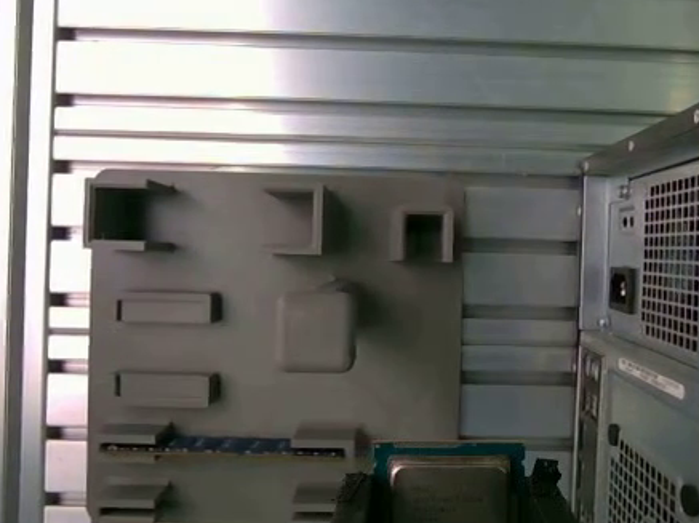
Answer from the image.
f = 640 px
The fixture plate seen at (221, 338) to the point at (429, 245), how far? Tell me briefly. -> About 134 mm apart.
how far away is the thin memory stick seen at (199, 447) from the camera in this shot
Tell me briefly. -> Around 370 mm.
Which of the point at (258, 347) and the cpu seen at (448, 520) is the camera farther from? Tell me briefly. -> The point at (258, 347) is farther.
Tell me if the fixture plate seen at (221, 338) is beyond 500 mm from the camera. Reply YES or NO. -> NO
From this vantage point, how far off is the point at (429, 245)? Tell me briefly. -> Close to 364 mm.
